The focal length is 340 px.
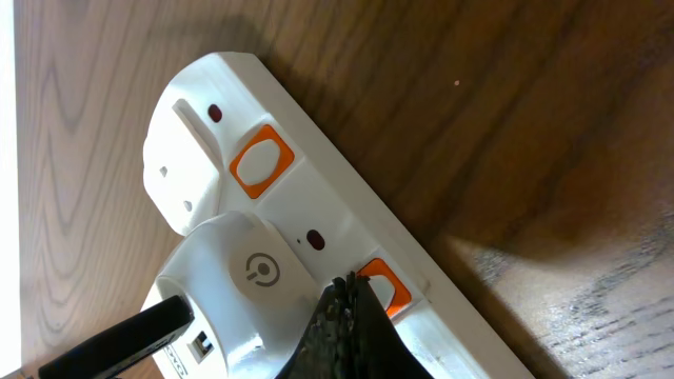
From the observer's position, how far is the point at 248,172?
11.5 cm

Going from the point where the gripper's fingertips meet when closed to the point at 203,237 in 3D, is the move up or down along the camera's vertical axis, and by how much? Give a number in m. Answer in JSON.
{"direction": "up", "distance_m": 0.021}

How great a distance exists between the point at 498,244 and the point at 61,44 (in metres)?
0.289

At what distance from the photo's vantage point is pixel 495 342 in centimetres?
10.3

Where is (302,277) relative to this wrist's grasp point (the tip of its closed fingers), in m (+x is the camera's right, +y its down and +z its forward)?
(-0.009, -0.010, 0.002)

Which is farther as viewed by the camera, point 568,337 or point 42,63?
point 42,63

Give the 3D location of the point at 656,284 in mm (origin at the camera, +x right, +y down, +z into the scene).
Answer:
(79, 24, 82)

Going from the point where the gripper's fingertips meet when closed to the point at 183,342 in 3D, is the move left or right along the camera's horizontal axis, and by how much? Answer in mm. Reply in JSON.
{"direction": "left", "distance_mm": 44}

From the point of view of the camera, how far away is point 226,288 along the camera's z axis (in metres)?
0.085

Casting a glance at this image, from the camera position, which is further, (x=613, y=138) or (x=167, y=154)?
(x=167, y=154)

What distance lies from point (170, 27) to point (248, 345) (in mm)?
148

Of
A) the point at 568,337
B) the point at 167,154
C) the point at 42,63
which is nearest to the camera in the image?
the point at 568,337

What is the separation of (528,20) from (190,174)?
117 mm

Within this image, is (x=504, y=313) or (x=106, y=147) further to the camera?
(x=106, y=147)

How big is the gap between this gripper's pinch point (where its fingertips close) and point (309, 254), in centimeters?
2.1

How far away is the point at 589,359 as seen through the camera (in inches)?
3.76

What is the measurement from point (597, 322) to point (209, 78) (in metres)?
0.140

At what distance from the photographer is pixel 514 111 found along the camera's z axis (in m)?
0.090

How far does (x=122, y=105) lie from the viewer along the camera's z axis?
204mm

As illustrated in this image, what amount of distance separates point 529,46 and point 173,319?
0.113 metres

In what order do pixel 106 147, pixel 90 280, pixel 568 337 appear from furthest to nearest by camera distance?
pixel 90 280 → pixel 106 147 → pixel 568 337

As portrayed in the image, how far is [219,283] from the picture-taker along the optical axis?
3.39 inches

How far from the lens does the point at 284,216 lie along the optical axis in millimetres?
112

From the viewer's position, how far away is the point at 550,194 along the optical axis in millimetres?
90

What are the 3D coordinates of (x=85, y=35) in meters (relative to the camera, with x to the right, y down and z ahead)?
(-0.152, -0.093, 0.207)

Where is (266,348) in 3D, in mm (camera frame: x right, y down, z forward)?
(-16, 40, 84)
